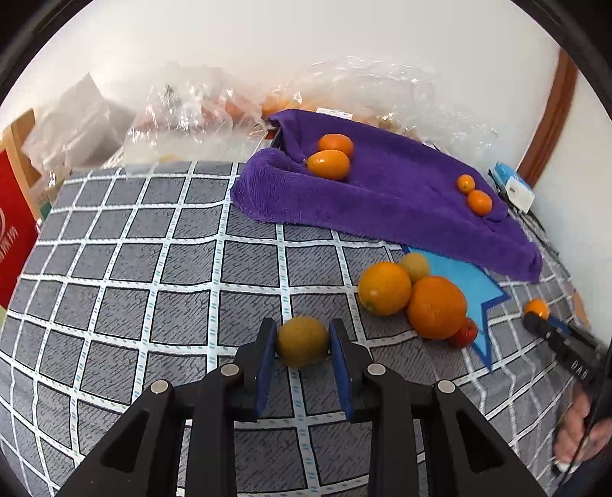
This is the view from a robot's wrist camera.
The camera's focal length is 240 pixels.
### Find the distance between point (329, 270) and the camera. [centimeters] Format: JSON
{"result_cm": 15.7}

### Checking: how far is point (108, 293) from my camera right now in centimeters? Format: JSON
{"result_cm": 11.4}

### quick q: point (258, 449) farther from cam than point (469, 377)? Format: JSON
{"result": false}

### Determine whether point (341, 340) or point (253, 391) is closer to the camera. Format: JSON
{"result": "point (253, 391)"}

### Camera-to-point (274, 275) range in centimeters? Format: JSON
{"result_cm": 14.7}

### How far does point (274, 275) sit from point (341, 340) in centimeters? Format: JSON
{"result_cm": 6.6}

